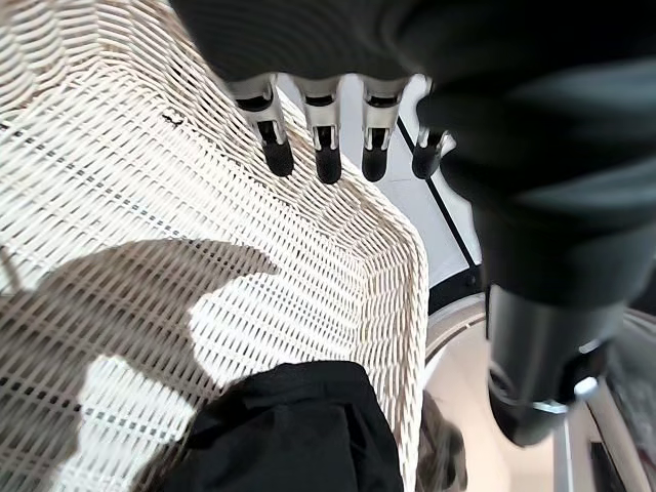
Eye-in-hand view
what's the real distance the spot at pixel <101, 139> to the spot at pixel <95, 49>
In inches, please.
The distance is about 2.4 in.
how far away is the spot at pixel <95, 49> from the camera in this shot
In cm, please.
It's roughly 22.0 cm from the lens.
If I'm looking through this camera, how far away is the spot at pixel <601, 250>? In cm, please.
Looks like 5.6 cm.
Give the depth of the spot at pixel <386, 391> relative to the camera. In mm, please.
The spot at pixel <386, 391> sits about 259 mm away.
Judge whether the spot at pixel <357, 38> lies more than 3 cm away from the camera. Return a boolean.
true
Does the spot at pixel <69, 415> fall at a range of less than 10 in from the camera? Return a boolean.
true
